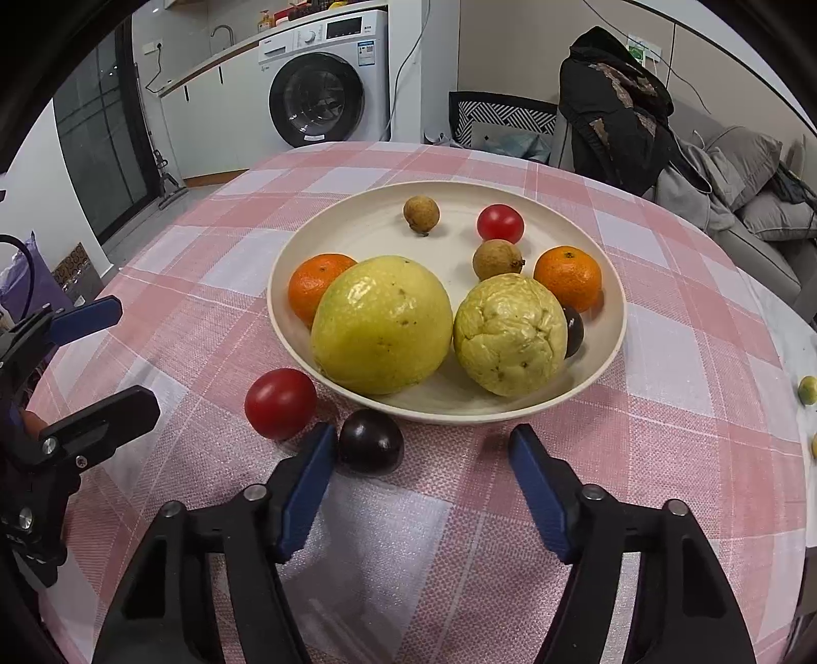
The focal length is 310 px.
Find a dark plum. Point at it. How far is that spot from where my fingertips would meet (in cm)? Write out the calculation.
Where the fingertips would meet: at (426, 439), depth ≈ 12.9 cm
Dark plum: at (371, 442), depth ≈ 10.4 cm
Ahead = object depth - fingertip depth = 10.4 - 12.9 = -2.5 cm
Right of the fingertips ≈ -1.9 cm
Down from the fingertips ≈ -0.6 cm
Straight-line distance = sqrt(ahead^2 + right^2 + down^2) = sqrt((-2.5)^2 + (-1.9)^2 + (-0.6)^2) = 3.2 cm
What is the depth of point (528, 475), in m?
0.092
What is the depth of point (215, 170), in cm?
144.5
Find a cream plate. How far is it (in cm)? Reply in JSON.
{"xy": [608, 353], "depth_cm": 12.2}
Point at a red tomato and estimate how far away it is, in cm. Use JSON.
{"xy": [280, 404], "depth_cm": 10.9}
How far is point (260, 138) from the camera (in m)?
1.197
